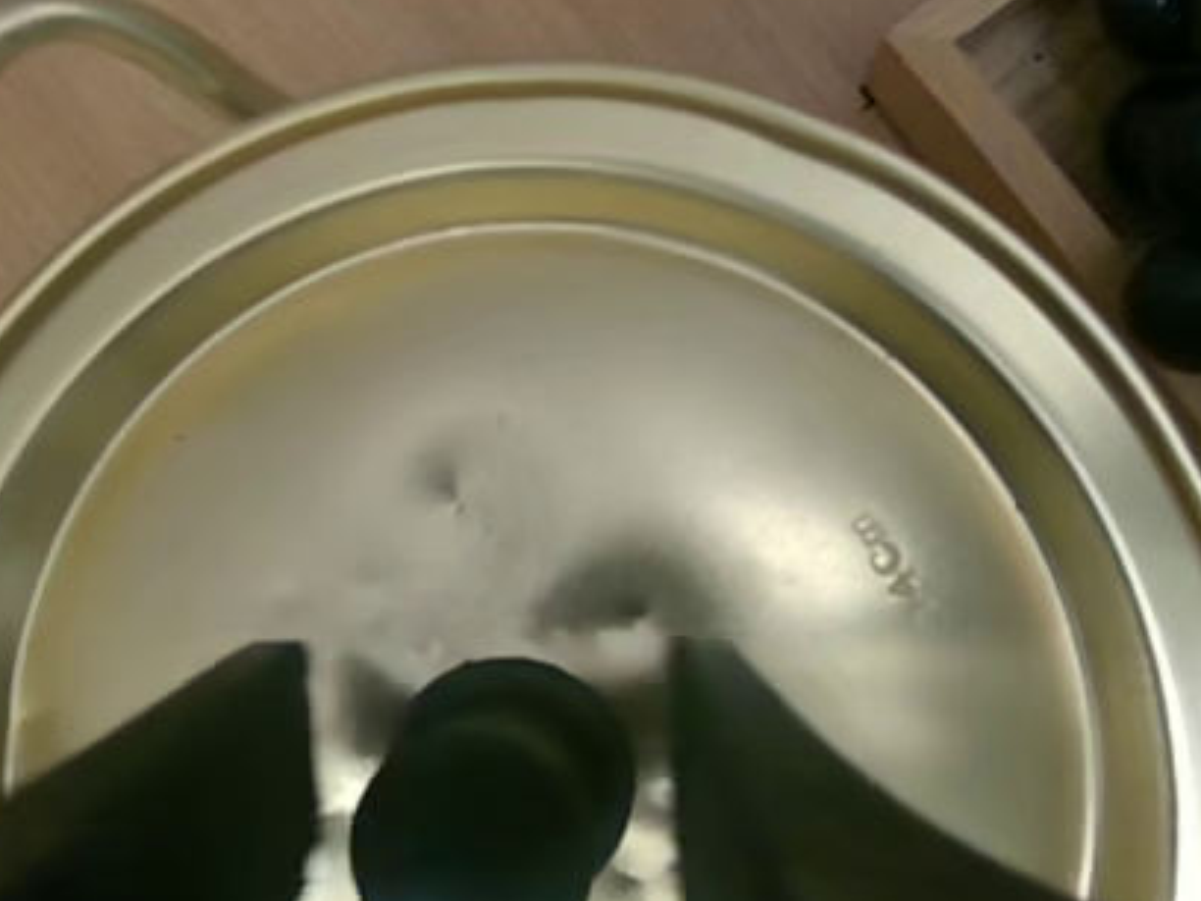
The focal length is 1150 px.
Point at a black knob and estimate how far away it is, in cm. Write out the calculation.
Pixel: (496, 805)
Edges: (385, 760), (596, 872)
Size in the image = √((596 - 385)² + (872 - 760)²) = 239 px
True size ≈ 2.3 cm
Depth = focal length × true size / size in the image = 1150 × 2.3 / 239 = 11.1 cm
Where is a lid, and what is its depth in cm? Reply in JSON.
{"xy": [554, 363], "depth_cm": 14.2}
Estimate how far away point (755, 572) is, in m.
0.137
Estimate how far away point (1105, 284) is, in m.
0.180
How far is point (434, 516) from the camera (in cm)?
14.2
